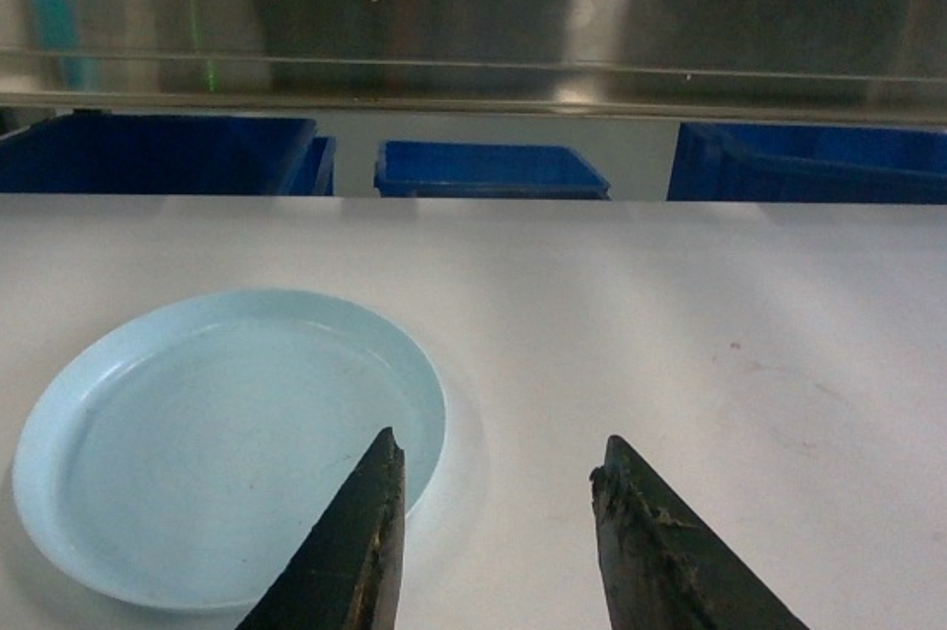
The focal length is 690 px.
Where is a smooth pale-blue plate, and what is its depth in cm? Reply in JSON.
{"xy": [185, 455], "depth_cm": 30.8}
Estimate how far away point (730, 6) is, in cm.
42.6
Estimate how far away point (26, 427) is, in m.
0.29
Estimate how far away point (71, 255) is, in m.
0.45
